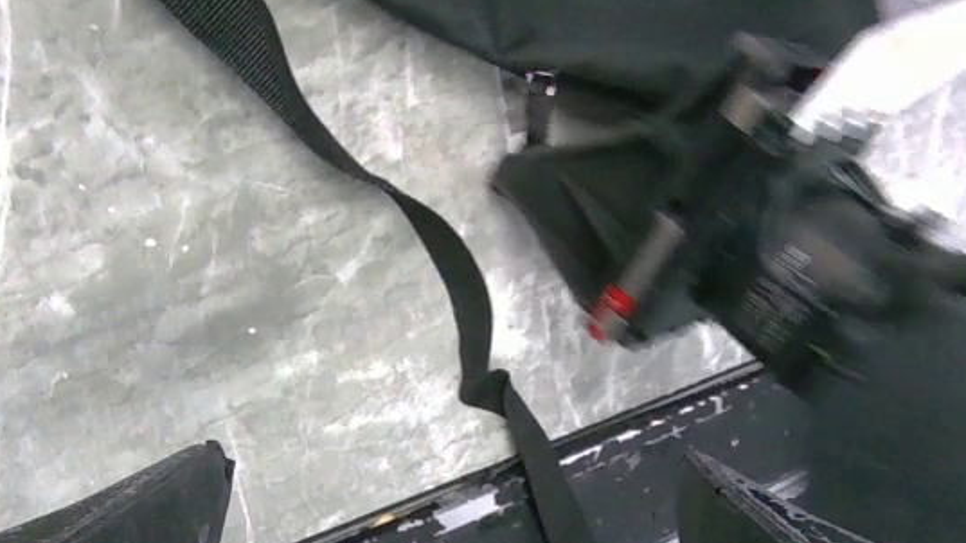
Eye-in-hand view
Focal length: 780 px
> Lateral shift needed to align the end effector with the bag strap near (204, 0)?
left 3.2 in
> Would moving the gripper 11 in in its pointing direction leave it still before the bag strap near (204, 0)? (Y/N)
N
